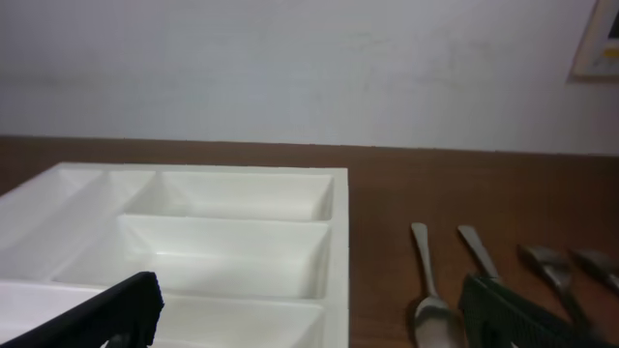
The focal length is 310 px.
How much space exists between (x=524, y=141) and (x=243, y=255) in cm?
54.0

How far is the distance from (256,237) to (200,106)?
0.391 metres

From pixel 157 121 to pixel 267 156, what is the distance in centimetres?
26.4

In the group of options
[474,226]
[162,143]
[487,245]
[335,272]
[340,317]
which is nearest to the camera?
[340,317]

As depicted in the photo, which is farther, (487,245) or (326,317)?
(487,245)

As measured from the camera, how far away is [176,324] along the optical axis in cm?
25.6

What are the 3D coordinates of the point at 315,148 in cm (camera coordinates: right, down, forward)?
(1.8, -4.8, 61.5)

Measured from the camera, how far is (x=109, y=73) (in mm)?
627

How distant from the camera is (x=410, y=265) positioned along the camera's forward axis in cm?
33.7

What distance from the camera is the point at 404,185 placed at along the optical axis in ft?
1.600

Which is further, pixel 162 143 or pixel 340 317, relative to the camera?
pixel 162 143

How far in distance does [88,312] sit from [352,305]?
0.260 metres

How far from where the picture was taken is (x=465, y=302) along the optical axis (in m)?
0.092

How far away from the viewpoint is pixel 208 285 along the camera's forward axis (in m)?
0.316

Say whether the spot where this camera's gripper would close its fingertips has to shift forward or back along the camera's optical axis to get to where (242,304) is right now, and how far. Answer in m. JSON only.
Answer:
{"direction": "forward", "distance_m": 0.147}

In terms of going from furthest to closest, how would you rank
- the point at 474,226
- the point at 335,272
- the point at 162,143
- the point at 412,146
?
1. the point at 162,143
2. the point at 412,146
3. the point at 474,226
4. the point at 335,272

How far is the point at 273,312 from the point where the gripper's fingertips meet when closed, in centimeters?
16.6

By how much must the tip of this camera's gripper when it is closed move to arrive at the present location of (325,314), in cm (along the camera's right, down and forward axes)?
(1.4, 7.0, 13.6)

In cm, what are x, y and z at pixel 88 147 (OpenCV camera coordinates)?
(-45.4, -5.3, 64.7)

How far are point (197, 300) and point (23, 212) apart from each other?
12.88 inches

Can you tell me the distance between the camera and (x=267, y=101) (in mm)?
608

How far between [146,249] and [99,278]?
55 mm

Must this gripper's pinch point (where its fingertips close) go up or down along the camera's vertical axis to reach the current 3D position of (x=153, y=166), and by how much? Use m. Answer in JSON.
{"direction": "up", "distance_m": 0.044}

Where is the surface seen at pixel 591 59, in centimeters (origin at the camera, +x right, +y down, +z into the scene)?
(44.3, -17.6, 48.4)

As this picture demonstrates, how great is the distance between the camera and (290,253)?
1.120 feet

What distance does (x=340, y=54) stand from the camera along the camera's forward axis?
54.9cm

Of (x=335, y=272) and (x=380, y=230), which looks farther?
(x=380, y=230)
